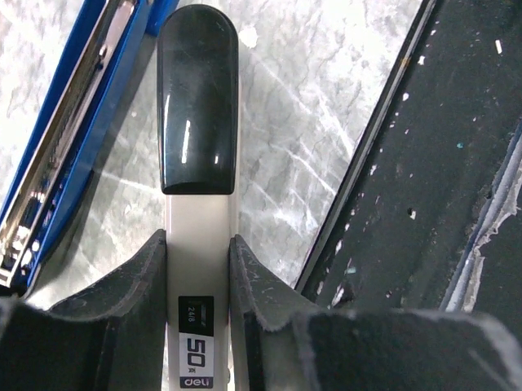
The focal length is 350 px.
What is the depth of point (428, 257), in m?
0.17
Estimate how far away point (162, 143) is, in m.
0.12
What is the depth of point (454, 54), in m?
0.18
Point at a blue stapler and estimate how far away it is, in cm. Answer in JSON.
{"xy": [112, 24], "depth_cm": 15.1}
